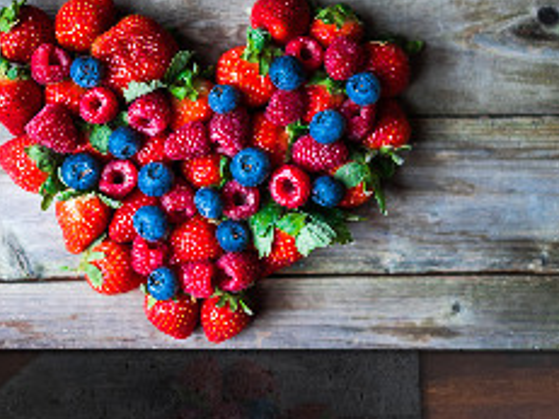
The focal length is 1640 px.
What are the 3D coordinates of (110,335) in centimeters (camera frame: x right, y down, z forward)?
(-23, 17, 229)

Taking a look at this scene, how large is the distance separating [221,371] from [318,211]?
26 centimetres

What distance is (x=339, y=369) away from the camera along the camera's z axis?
2.10 metres

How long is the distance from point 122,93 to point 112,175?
11 cm

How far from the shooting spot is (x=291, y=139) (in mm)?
2192

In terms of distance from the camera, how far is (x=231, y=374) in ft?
6.79

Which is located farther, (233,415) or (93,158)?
(93,158)

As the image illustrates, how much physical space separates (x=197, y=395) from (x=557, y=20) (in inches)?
28.7

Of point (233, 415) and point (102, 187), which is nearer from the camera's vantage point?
point (233, 415)

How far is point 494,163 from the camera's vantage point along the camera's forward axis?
2.23 meters

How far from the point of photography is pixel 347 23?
2.17 m

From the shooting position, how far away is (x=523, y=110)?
2218mm

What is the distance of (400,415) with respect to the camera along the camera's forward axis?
177 cm

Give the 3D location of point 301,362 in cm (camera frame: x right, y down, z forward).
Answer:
(3, 20, 216)

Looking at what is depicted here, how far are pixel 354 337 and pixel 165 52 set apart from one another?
1.53ft

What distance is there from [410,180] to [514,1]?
0.28 metres

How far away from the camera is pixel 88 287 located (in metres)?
2.29

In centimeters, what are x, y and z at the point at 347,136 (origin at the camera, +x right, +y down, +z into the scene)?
(9, -10, 220)

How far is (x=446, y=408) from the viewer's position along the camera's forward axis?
1822mm

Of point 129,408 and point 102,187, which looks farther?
point 102,187

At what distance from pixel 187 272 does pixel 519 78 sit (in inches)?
20.5
